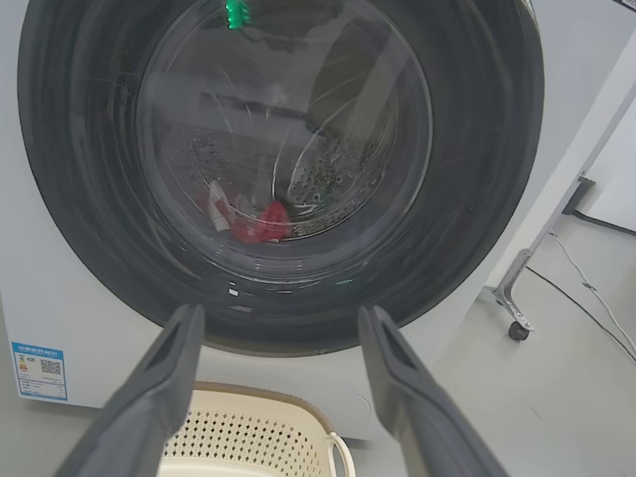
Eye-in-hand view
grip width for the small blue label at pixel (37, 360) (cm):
7
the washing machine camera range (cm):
45
